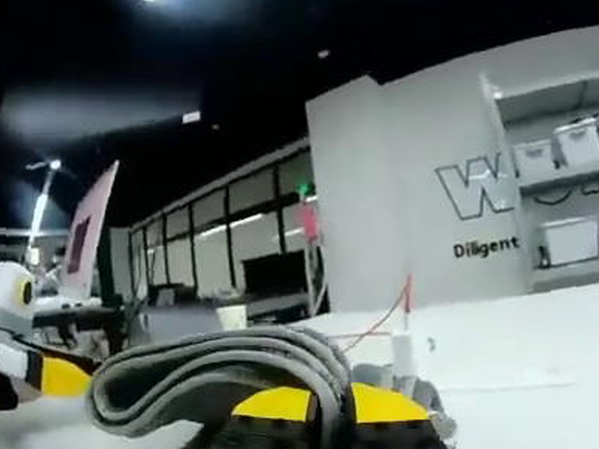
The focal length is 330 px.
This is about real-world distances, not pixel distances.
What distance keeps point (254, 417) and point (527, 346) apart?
0.895 ft

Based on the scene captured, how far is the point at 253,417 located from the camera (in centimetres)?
8.3

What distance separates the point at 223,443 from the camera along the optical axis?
69 millimetres

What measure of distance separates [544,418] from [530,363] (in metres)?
0.09

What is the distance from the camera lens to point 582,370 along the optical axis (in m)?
0.16

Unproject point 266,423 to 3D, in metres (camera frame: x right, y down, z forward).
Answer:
(-0.010, 0.056, 0.080)

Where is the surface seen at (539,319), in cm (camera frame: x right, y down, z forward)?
(26.9, 10.6, 28.5)

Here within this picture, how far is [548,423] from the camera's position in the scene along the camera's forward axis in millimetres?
122

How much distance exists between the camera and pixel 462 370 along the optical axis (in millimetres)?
227

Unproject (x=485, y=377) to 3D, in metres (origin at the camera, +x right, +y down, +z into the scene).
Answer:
(0.143, 0.118, 0.204)

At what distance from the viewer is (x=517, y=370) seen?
0.644ft

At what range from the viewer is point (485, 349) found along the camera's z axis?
0.839 ft

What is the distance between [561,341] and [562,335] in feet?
0.05

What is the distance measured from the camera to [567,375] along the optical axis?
16.1cm

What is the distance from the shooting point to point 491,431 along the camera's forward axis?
13.8cm
